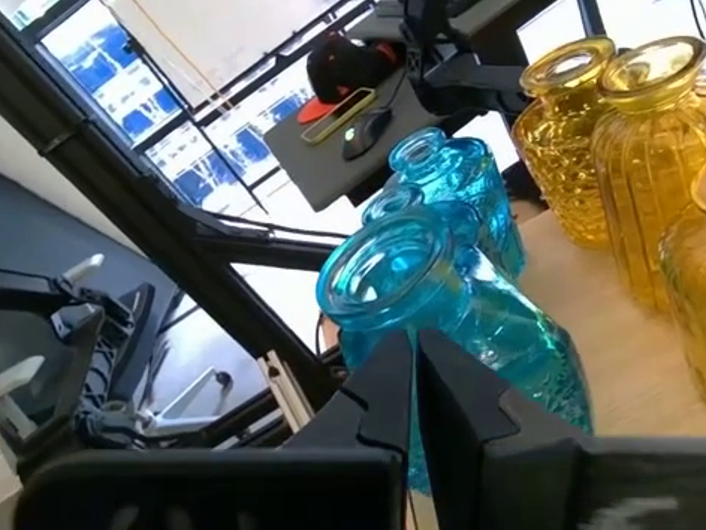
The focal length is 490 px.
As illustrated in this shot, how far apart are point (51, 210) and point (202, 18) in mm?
1397

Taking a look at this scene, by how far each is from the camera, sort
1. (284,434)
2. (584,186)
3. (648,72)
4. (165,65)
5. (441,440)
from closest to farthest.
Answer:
(441,440) → (648,72) → (584,186) → (284,434) → (165,65)

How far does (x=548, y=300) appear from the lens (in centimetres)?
26.9

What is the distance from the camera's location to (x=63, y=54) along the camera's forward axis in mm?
2716

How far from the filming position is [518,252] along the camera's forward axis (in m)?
0.294

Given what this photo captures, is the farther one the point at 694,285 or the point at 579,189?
the point at 579,189

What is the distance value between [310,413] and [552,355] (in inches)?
13.56

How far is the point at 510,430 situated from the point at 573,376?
0.097 metres

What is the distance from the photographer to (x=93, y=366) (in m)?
0.602

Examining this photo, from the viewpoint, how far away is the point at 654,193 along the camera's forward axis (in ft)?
0.612

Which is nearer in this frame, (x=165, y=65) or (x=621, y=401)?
(x=621, y=401)

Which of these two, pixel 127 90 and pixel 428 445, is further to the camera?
pixel 127 90

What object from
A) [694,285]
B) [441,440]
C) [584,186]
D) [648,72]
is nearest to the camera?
[441,440]

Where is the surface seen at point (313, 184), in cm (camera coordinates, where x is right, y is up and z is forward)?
(-7.0, 14.1, 86.4)

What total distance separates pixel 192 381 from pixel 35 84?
7.152ft

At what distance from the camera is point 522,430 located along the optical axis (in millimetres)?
61

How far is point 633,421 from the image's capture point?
198 mm

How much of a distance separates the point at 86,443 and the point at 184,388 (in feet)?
6.363

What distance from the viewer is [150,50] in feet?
8.350

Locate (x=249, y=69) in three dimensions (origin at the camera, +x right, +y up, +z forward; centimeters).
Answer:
(-57.2, 107.5, 268.4)

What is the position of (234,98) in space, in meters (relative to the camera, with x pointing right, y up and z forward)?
(-0.674, 0.947, 2.770)

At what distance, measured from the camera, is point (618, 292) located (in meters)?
0.247

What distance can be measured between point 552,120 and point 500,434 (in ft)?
0.724
